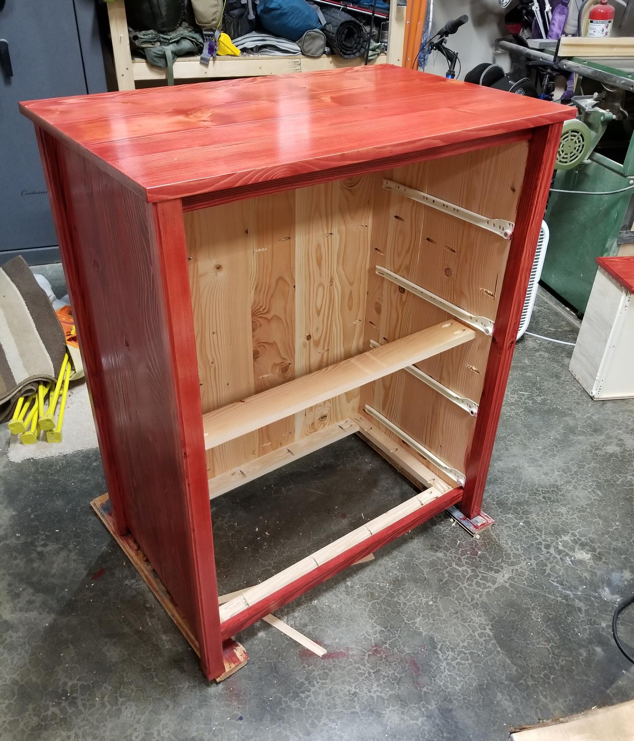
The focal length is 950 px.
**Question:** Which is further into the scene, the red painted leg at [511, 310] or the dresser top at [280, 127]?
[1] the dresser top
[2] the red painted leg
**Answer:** [2] the red painted leg

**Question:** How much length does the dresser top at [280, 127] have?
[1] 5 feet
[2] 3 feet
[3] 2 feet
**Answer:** [2] 3 feet

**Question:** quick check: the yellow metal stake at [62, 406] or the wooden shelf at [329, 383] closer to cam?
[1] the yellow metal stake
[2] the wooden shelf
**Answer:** [2] the wooden shelf

